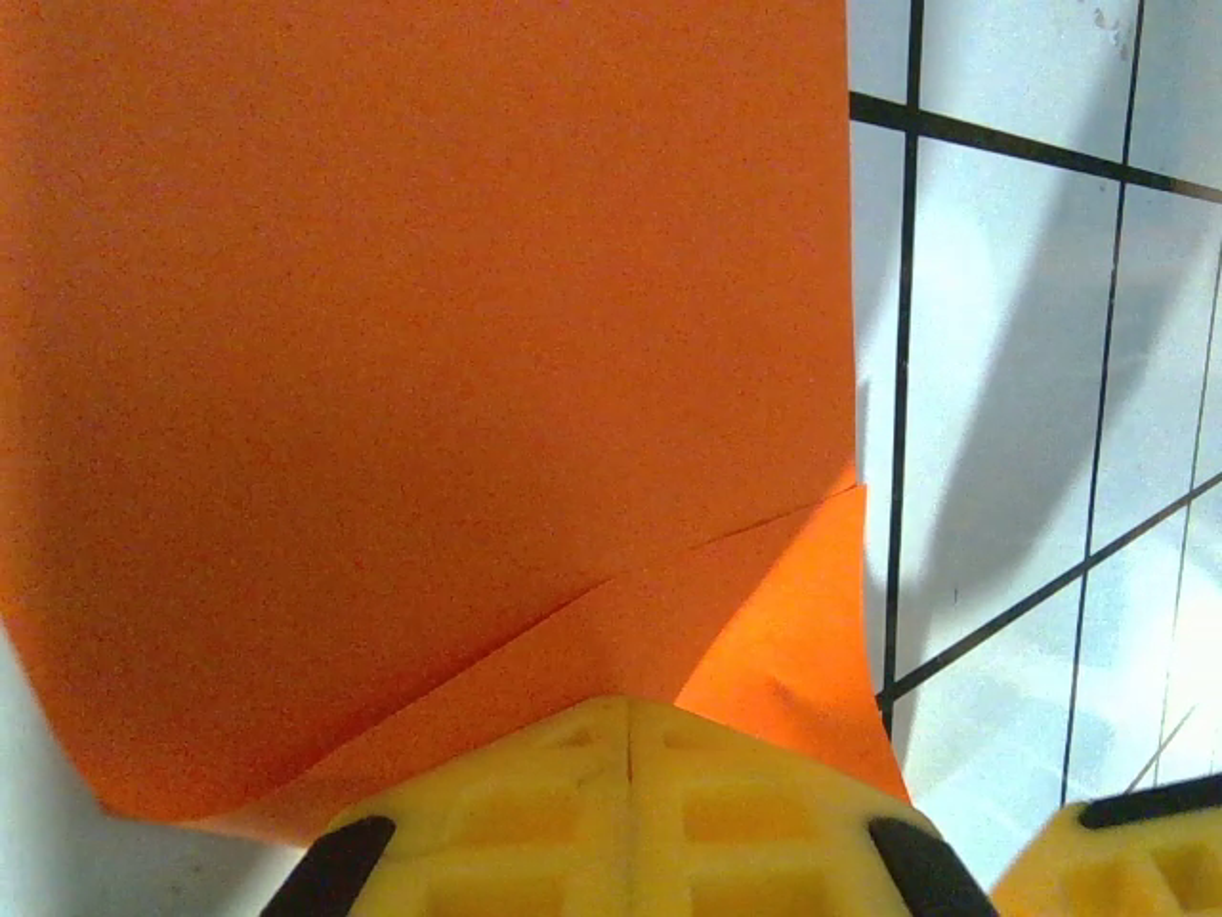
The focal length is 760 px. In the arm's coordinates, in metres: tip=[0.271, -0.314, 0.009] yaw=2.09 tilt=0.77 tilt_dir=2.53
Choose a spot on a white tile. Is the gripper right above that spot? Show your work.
White tile: pixel (1012, 276)
Going straight down, the gripper lands at: (611, 733)
Gap right in the image ~ 0.106 m
Gap up in the image ~ 0.062 m
Image right, in the arm's axes = (cos(yaw), sin(yaw)) = (cos(2.09), sin(2.09)) = (-0.496, 0.868)
Image up, in the arm's axes = (-sin(yaw), cos(yaw)) = (-0.868, -0.496)
Move = gap right * image right + gap up * image up = 0.106 * (-0.496, 0.868) + 0.062 * (-0.868, -0.496) = (-0.106, 0.061) m
New position = tip + move = (0.271, -0.314) + (-0.106, 0.061) = (0.165, -0.253) m
Length of the move = sqrt((-0.106)**2 + 0.061**2) = 0.122 m
Lined up (within 0.02 m)? 0.122 >= 0.02, so no
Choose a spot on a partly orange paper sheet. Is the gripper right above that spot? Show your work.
Partly orange paper sheet: pixel (426, 421)
Going straight down, the gripper lands at: (611, 733)
Gap right in the image ~ -0.024 m
Gap up in the image ~ 0.041 m
Image right, in the arm's axes = (cos(yaw), sin(yaw)) = (cos(2.09), sin(2.09)) = (-0.496, 0.868)
Image up, in the arm's axes = (-sin(yaw), cos(yaw)) = (-0.868, -0.496)
Move = gap right * image right + gap up * image up = -0.024 * (-0.496, 0.868) + 0.041 * (-0.868, -0.496) = (-0.024, -0.041) m
New position = tip + move = (0.271, -0.314) + (-0.024, -0.041) = (0.247, -0.355) m
Length of the move = sqrt((-0.024)**2 + (-0.041)**2) = 0.048 m
Lined up (within 0.02 m)? 0.048 >= 0.02, so no
